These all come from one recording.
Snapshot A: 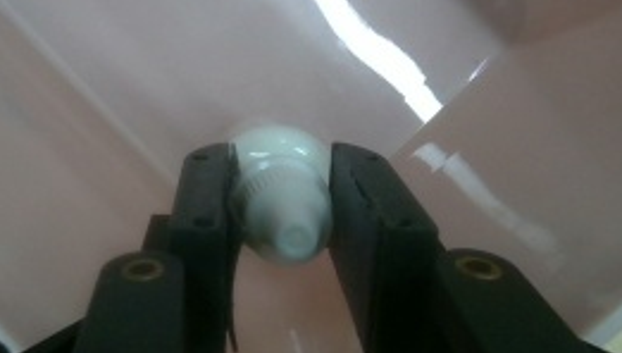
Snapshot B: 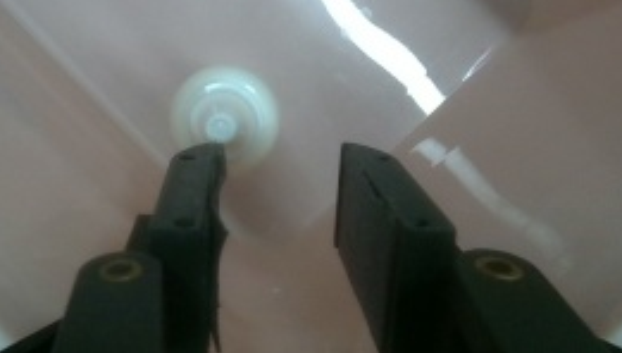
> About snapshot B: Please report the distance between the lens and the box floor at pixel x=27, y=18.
About 0.167 meters.
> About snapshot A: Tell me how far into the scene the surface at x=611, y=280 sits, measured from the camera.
About 0.079 meters.
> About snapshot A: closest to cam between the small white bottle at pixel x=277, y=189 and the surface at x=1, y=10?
The small white bottle at pixel x=277, y=189.
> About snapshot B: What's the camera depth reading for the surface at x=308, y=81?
About 0.186 meters.
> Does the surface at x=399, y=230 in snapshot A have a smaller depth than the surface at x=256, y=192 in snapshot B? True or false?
True.
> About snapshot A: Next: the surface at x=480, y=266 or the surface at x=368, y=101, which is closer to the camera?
The surface at x=480, y=266.
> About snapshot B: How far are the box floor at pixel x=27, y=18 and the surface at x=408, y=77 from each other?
About 0.137 meters.
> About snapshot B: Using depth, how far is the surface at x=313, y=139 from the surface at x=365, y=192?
About 0.107 meters.
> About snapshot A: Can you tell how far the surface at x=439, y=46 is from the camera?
About 0.193 meters.
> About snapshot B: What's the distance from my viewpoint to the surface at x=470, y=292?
About 0.066 meters.
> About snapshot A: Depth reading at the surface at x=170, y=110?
About 0.184 meters.
